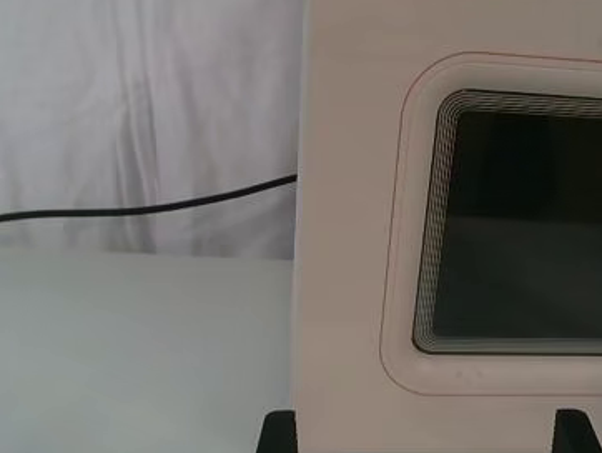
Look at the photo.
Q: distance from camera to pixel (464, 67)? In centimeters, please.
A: 24.6 cm
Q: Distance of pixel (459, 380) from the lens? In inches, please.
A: 12.2 in
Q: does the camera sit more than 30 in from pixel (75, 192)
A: no
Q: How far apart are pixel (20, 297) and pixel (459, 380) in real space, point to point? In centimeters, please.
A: 34.3 cm
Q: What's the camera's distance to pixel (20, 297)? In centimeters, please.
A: 51.0 cm
